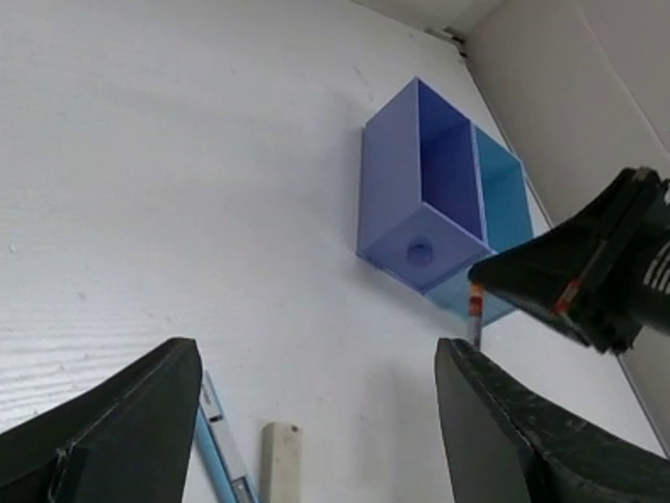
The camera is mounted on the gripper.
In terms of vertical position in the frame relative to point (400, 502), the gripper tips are further up.
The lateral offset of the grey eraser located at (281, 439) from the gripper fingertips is 3 centimeters to the left.
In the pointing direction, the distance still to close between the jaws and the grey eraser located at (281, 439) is 8 centimeters.
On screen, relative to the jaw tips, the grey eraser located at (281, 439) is lower.
